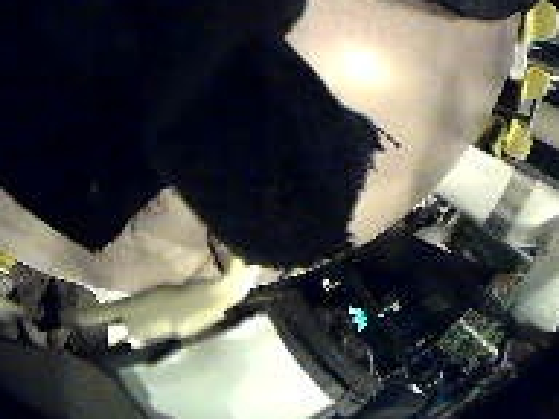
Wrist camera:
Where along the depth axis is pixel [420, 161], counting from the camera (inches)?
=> 6 in
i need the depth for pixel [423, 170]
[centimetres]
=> 17 cm
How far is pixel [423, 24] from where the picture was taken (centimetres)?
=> 8 cm
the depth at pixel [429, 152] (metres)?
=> 0.16 m
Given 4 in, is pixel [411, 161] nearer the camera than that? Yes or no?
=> no
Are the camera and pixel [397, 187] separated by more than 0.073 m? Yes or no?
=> yes
